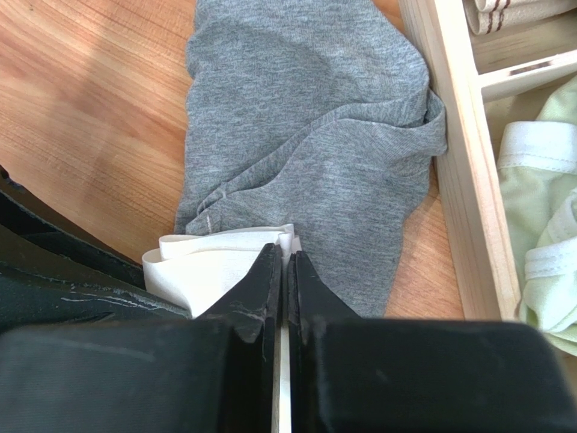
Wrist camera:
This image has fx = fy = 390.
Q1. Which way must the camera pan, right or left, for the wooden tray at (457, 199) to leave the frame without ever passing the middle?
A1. Left.

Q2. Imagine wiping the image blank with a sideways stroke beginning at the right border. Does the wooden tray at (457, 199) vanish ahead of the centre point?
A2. Yes.

